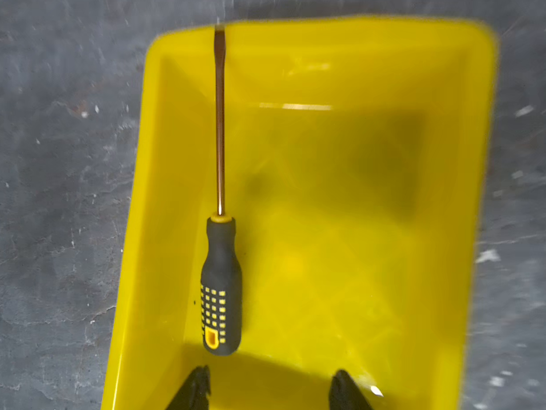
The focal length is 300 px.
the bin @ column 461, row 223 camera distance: 13 centimeters
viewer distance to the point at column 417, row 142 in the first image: 20 centimeters
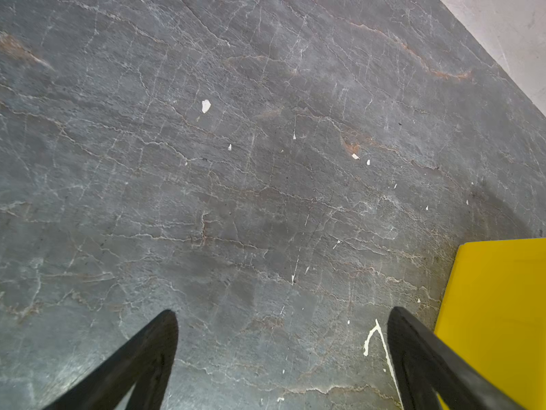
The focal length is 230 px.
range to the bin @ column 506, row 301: 16 centimeters
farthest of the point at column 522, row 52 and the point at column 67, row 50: the point at column 522, row 52
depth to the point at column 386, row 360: 17 centimeters
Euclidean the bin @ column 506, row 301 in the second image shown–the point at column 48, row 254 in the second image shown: 29 centimeters
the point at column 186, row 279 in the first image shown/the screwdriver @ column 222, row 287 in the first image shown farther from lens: the point at column 186, row 279 in the first image shown
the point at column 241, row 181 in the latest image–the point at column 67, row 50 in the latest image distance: 14 centimeters
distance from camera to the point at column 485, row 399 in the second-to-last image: 19 centimeters
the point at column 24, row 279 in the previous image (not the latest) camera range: 27 centimeters
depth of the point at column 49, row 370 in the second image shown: 13 centimeters
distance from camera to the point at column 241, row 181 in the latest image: 17 centimeters
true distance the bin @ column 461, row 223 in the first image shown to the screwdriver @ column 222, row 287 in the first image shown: 14 centimeters
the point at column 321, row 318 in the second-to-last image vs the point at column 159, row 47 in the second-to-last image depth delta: 4 centimeters
